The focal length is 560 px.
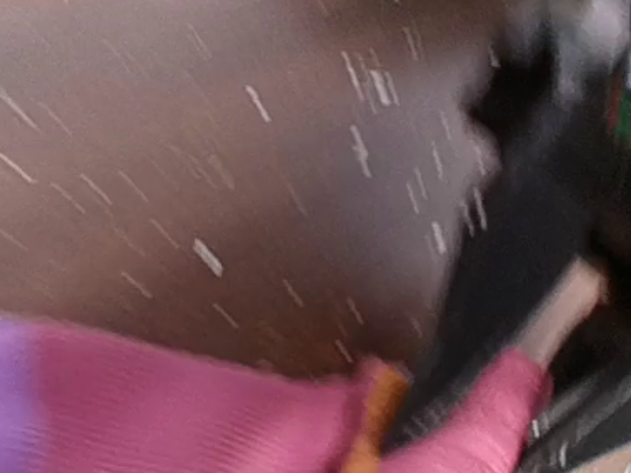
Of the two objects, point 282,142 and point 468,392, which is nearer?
point 468,392

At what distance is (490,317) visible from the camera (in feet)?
0.353

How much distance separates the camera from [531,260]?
0.337ft

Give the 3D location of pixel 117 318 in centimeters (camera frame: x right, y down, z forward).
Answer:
(-5.5, 2.2, 14.7)

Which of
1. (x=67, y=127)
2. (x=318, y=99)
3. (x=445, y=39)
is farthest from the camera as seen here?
(x=445, y=39)

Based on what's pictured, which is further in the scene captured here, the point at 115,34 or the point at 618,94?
the point at 115,34

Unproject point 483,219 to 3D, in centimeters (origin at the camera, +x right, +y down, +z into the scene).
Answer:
(3.3, -0.4, 10.7)

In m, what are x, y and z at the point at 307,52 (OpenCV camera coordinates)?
(-0.004, -0.083, 0.244)

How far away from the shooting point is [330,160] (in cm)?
21.0

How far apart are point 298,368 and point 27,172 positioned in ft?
0.347

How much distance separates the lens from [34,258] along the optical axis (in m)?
0.148

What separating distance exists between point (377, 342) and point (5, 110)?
0.149 meters

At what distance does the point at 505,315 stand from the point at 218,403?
0.068 meters

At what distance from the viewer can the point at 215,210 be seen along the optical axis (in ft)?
0.588

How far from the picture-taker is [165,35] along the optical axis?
0.220 m

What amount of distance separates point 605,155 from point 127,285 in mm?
127

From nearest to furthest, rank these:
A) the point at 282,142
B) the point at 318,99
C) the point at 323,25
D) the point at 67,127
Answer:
the point at 67,127 < the point at 282,142 < the point at 318,99 < the point at 323,25

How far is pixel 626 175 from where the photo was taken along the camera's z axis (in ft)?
0.317

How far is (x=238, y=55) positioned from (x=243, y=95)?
25 millimetres

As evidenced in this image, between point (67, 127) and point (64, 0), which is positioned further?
point (64, 0)

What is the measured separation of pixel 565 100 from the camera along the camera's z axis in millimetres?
100

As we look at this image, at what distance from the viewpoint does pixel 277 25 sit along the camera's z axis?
0.249 m

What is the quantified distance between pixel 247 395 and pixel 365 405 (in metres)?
0.030
